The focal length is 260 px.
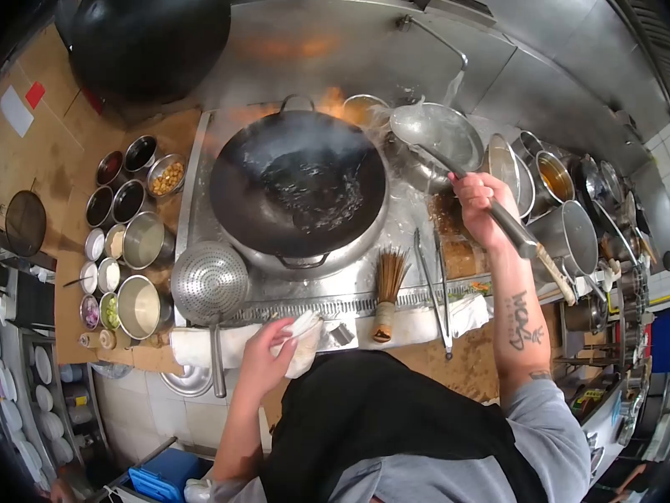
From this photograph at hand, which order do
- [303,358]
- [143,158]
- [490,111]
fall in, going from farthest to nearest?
[490,111], [143,158], [303,358]

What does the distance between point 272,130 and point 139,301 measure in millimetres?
644

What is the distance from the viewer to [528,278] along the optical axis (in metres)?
0.29

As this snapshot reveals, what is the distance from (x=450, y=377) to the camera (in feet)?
4.40

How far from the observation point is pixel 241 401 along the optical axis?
33.4 cm

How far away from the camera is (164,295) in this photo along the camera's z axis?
0.64 metres

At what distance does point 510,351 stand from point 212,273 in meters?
0.74

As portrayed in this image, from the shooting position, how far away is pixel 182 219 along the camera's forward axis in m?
0.71

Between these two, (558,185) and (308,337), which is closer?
(308,337)

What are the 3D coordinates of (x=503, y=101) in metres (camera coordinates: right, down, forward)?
(0.767, -0.692, 0.843)

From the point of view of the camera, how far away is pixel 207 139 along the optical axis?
805 millimetres

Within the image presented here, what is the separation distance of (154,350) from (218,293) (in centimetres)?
28.9

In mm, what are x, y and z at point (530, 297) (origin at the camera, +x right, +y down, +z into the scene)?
(286, 69, 293)

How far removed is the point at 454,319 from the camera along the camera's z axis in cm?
69.9

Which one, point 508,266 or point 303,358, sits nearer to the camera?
point 508,266

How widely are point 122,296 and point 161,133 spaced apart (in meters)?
0.64

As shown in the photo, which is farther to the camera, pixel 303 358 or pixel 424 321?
pixel 424 321

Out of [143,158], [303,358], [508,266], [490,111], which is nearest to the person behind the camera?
[508,266]

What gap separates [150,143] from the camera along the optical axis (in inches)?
27.83

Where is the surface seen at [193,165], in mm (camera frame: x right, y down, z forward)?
(-491, -294, 758)

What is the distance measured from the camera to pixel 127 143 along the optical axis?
779 millimetres

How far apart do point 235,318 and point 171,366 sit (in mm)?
283

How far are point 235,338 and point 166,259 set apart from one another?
1.011ft
